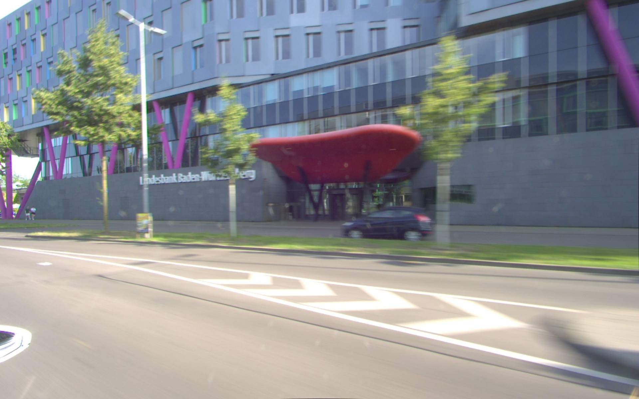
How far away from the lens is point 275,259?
9.53 m

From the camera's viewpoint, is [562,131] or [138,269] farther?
[562,131]

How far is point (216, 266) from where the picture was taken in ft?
27.1

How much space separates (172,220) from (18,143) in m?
14.8

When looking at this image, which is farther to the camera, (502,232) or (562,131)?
(562,131)

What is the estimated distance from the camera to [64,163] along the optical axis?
4152cm

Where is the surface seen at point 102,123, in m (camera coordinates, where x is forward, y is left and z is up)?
(18.02, 11.98, 4.36)

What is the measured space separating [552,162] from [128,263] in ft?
67.4

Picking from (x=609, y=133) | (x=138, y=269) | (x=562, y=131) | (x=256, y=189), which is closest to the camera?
(x=138, y=269)

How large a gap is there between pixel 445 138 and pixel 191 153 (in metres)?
27.8

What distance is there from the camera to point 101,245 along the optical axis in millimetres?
12960

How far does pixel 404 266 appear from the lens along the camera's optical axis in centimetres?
844

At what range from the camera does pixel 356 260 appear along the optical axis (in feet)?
30.4

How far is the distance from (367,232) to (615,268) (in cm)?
819

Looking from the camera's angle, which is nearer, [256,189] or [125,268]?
[125,268]

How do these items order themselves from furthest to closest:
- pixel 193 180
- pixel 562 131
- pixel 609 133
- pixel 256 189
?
1. pixel 193 180
2. pixel 256 189
3. pixel 562 131
4. pixel 609 133

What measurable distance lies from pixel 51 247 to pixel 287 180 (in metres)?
19.8

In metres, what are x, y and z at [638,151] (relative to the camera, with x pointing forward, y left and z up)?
(16.36, -15.97, 2.62)

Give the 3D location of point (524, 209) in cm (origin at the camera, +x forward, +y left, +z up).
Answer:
(1864, -1165, -24)

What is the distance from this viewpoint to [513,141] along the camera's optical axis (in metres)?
18.8

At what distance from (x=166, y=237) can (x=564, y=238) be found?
17245 millimetres

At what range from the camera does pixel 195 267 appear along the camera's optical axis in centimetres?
808

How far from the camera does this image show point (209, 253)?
10603 mm
